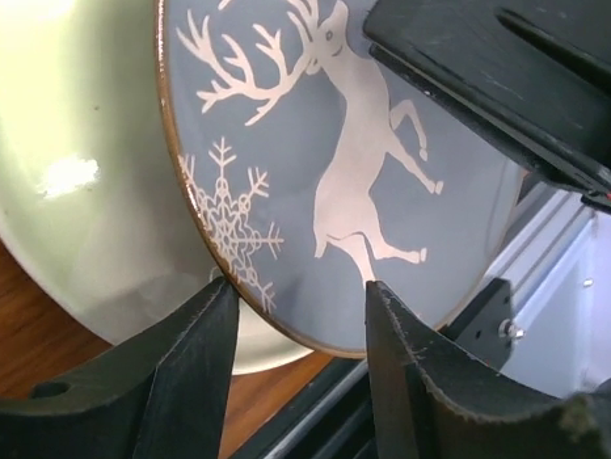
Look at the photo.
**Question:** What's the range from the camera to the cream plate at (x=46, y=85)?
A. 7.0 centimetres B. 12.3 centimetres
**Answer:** B.

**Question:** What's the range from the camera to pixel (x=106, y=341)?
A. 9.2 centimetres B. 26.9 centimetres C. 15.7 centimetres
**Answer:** C.

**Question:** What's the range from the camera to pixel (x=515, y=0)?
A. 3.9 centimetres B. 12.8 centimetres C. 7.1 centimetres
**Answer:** B.

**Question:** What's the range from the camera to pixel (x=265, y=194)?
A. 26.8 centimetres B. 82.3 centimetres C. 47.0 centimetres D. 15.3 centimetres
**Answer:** D.

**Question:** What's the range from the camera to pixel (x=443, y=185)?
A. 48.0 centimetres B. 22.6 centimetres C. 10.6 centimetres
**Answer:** B.

